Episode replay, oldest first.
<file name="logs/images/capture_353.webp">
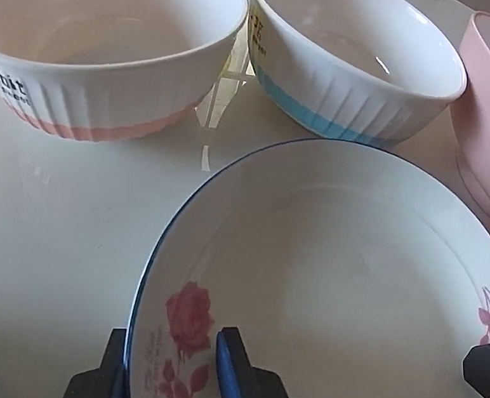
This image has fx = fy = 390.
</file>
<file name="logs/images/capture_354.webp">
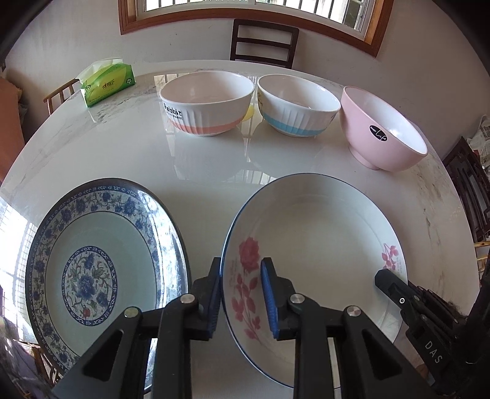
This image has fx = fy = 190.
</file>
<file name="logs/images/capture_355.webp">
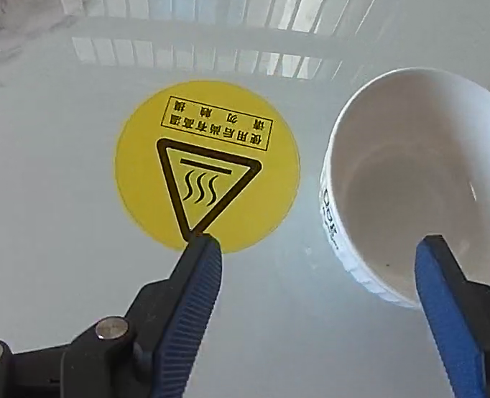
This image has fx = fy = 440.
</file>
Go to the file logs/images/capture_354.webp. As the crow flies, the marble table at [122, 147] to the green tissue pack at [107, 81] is 25 cm.
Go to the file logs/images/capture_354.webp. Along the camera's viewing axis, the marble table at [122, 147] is 20 cm out.
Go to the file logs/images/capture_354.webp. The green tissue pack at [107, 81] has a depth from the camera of 26 cm.
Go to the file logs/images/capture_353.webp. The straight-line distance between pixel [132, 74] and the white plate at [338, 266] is 11 cm.
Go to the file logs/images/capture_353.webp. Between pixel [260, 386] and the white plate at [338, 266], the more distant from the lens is the white plate at [338, 266].
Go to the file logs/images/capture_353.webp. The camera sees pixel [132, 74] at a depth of 11 cm.
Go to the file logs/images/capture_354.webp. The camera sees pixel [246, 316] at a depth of 10 cm.
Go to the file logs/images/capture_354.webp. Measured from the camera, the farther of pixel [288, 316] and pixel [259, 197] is pixel [259, 197].
